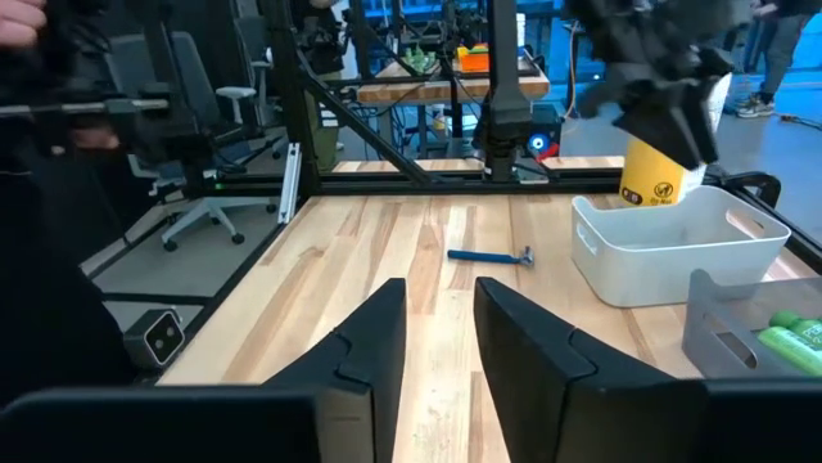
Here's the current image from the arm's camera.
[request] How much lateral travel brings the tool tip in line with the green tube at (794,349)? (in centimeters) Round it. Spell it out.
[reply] Right by thirty-two centimetres.
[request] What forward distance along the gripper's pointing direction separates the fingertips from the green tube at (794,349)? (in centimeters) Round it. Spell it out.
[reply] Twenty-one centimetres.
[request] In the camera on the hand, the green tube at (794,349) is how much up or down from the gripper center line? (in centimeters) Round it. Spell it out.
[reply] Down by seventeen centimetres.
